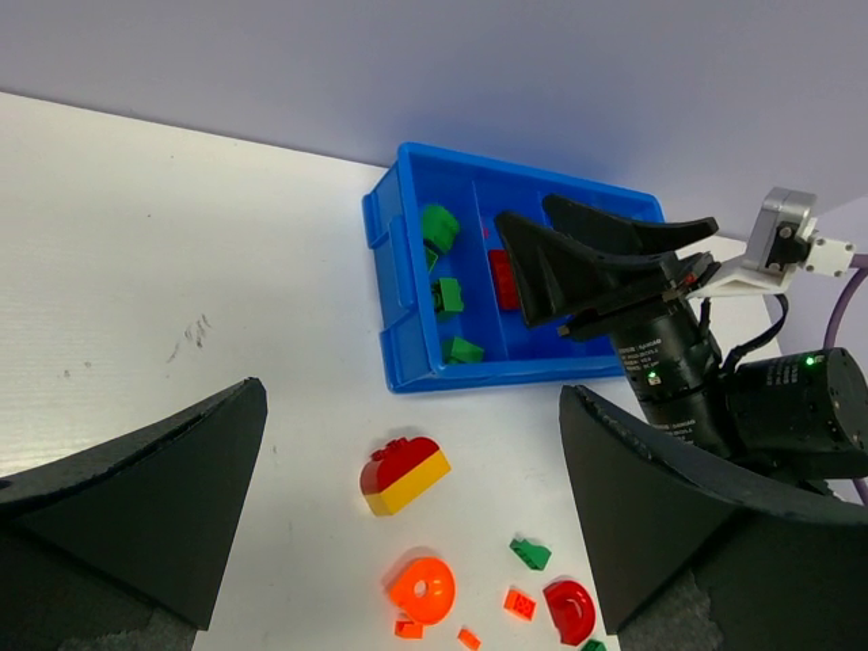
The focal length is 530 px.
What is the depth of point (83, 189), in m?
0.38
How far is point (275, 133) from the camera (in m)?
0.46
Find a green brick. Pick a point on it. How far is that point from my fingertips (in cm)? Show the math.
Where the fingertips would meet: at (411, 392), depth ≈ 14.9 cm
Green brick: at (535, 555), depth ≈ 46.7 cm
Forward = object depth - fingertip depth = 46.7 - 14.9 = 31.8 cm
Right of the fingertips ≈ 9.7 cm
Down from the fingertips ≈ 18.2 cm
Total distance = sqrt(forward^2 + right^2 + down^2) = sqrt(31.8^2 + 9.7^2 + 18.2^2) = 37.9 cm
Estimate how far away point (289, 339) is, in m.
0.42
